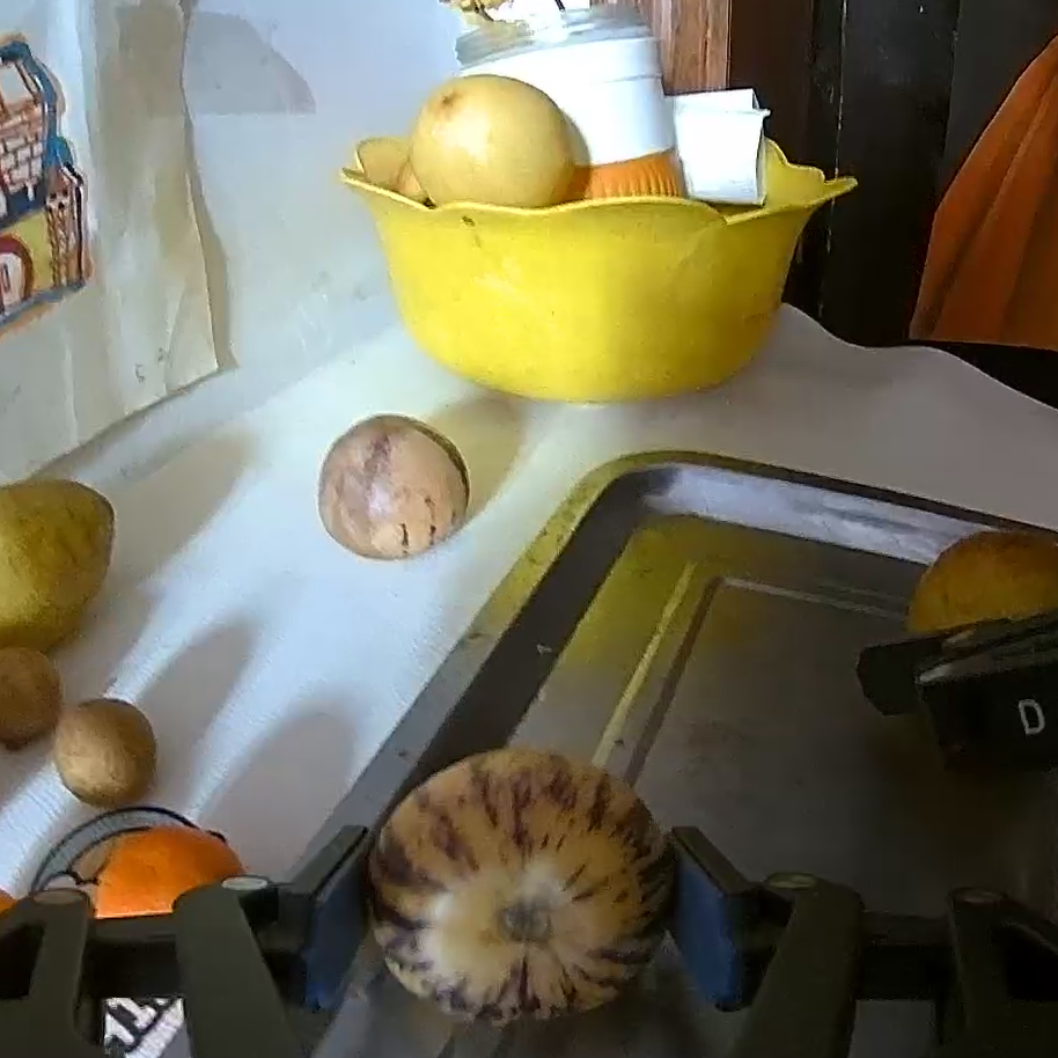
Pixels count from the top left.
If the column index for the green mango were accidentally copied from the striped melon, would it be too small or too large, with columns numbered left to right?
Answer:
too large
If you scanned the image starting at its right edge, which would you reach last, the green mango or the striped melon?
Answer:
the green mango
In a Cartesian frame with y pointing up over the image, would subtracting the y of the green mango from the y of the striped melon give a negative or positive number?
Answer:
negative
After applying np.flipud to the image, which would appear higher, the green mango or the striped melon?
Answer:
the striped melon
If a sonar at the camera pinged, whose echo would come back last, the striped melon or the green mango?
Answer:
the green mango
